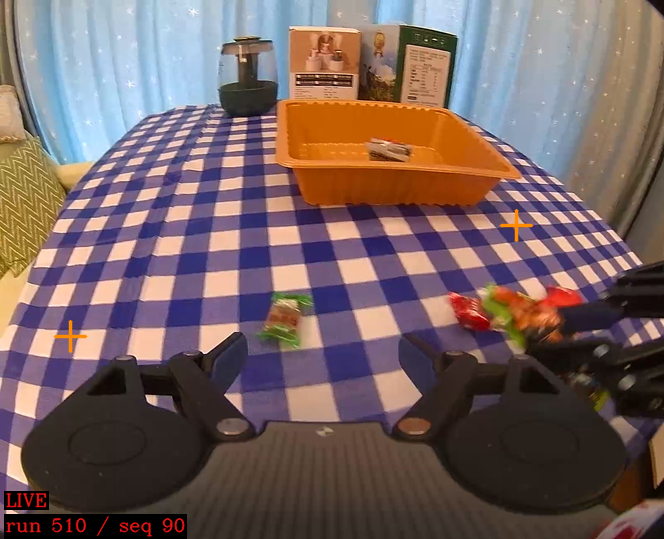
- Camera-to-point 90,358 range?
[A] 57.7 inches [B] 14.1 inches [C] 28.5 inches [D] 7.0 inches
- D
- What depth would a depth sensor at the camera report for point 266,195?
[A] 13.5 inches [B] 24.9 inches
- A
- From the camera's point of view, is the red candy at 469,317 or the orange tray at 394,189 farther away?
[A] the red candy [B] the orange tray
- B
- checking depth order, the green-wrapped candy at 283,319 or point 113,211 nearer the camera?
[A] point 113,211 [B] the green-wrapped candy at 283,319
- B
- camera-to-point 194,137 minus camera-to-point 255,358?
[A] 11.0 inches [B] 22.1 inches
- A
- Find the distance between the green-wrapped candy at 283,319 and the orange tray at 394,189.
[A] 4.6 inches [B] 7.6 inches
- B
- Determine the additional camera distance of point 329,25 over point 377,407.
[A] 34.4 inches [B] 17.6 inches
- B
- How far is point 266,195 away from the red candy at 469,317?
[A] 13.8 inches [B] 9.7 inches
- B
